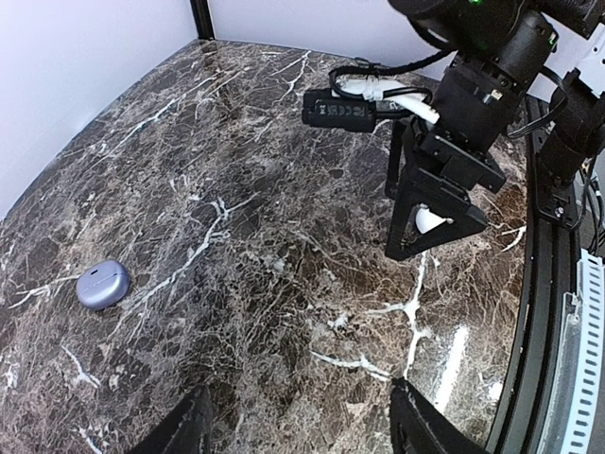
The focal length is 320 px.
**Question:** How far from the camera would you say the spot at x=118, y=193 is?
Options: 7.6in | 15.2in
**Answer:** 15.2in

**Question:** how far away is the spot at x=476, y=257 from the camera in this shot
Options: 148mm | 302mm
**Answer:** 302mm

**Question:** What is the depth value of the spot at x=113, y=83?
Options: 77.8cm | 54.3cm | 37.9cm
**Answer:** 54.3cm

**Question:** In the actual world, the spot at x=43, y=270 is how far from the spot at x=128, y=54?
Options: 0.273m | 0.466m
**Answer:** 0.466m

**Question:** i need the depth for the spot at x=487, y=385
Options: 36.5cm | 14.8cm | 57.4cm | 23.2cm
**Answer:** 23.2cm

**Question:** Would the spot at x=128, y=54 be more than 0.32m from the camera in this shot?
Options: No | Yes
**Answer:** Yes

